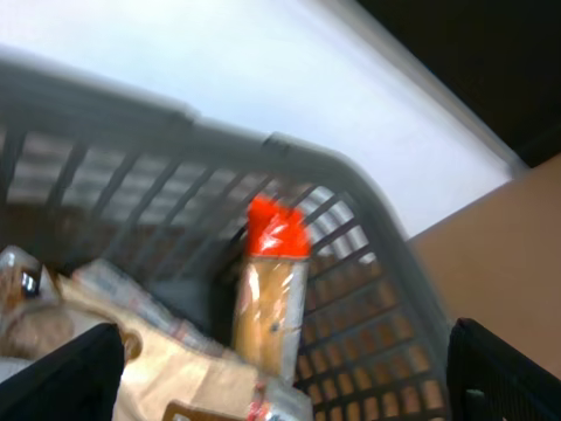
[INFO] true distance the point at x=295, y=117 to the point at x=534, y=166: 53.2 centimetres.
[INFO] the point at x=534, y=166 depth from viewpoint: 72.8 centimetres.
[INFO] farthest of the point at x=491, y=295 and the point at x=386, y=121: The point at x=491, y=295.
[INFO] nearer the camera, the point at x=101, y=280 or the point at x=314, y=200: The point at x=101, y=280.
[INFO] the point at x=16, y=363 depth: 25.9 centimetres.
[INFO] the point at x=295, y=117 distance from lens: 45.8 centimetres.
